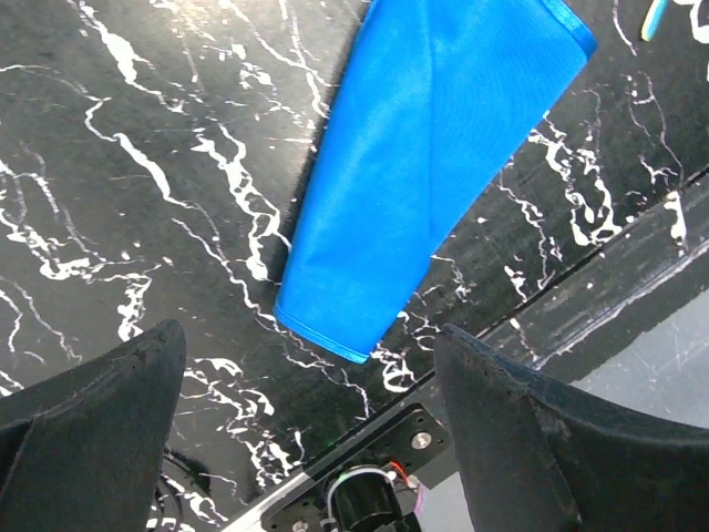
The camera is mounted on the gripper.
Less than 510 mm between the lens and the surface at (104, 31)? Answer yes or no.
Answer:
yes
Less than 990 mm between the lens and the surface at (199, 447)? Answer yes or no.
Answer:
yes
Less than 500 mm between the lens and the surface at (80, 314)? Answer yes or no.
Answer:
yes
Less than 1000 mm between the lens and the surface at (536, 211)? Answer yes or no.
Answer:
yes
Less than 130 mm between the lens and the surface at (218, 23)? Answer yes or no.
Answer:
no
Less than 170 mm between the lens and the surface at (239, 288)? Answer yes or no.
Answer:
no
